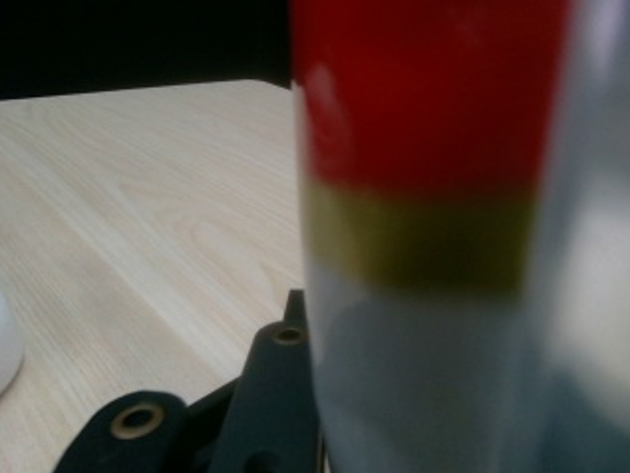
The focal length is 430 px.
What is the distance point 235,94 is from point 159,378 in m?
0.506

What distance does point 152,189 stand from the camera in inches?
13.78

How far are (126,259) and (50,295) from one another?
1.74 inches

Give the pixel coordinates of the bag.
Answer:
(428,197)

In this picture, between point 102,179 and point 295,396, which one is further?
point 102,179

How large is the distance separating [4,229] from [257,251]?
6.50 inches

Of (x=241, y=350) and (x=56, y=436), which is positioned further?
(x=241, y=350)

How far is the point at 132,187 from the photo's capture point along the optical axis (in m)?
0.353

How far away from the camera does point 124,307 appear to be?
23.0 centimetres

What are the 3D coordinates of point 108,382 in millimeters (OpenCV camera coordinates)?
(-88, 62, 189)

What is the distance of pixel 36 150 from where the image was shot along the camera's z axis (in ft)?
1.343

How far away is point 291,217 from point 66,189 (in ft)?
0.579

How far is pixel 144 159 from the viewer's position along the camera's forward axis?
0.401 meters

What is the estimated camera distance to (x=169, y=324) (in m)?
0.221

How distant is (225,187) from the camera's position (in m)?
0.361

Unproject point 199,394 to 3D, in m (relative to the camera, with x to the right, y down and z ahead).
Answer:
(-0.048, 0.066, 0.184)

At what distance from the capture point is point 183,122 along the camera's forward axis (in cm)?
49.9

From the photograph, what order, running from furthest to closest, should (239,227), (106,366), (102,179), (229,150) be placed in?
1. (229,150)
2. (102,179)
3. (239,227)
4. (106,366)
